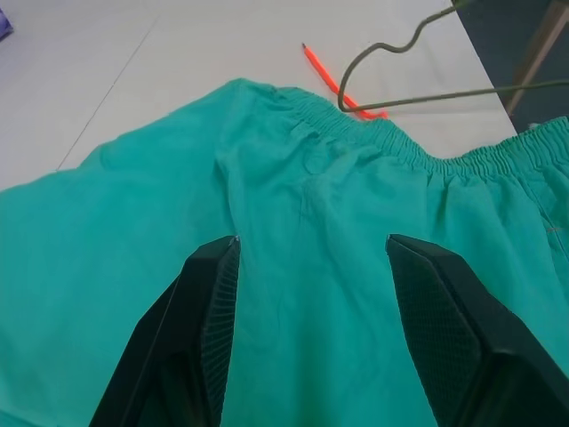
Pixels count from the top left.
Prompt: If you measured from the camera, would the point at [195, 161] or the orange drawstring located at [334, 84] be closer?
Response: The point at [195, 161].

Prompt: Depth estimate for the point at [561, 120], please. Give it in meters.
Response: 0.231 m.

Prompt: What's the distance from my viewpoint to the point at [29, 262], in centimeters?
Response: 19.8 cm.

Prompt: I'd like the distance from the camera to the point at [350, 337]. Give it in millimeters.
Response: 174 mm.

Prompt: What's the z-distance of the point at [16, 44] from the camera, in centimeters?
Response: 38.8 cm.

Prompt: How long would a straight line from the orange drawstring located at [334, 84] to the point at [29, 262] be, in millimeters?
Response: 291 mm.

